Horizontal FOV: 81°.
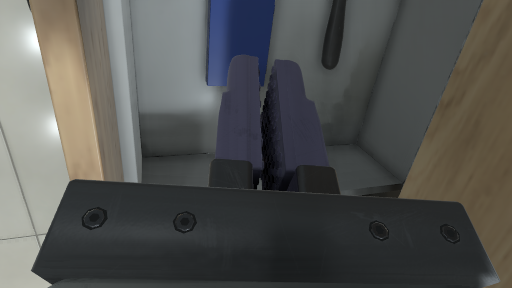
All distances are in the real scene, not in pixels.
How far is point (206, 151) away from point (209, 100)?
3.01 inches

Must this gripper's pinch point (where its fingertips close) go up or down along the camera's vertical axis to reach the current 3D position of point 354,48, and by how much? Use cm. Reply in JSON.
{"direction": "up", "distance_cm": 11.0}

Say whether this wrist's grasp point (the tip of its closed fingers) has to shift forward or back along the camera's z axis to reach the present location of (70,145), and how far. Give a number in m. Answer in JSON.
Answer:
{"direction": "forward", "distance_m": 0.029}

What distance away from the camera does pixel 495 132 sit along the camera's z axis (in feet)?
0.615

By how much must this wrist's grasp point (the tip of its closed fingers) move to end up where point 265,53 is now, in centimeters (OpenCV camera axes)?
(1.0, -8.7, 22.9)

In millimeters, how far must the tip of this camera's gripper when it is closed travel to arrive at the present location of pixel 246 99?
33

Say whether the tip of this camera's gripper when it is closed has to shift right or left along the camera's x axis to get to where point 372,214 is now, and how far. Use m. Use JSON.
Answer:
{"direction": "right", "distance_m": 0.026}

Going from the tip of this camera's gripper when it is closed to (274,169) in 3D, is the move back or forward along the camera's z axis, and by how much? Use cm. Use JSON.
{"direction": "back", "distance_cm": 3.4}

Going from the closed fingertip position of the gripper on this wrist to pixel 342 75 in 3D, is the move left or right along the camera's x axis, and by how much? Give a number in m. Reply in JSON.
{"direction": "right", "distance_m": 0.123}

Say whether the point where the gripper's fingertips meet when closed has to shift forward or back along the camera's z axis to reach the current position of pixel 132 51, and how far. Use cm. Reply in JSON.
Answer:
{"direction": "forward", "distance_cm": 18.5}

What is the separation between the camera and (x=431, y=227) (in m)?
0.070

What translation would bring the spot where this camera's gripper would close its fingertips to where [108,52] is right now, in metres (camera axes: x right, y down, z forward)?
(-0.111, -0.046, 0.092)

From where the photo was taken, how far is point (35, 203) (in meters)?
0.739

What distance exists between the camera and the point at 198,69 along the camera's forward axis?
36.1 cm

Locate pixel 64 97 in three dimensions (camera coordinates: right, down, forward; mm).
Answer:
(-94, -23, 146)

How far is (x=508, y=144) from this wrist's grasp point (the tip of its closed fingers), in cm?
16.2

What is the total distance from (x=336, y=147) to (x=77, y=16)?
41.5cm

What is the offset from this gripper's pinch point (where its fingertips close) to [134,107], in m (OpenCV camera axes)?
(-0.121, -0.014, 0.165)

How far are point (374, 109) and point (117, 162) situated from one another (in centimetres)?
37.2

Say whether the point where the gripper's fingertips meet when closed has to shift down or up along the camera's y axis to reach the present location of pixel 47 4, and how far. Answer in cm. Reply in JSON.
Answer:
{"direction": "up", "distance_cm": 3.7}
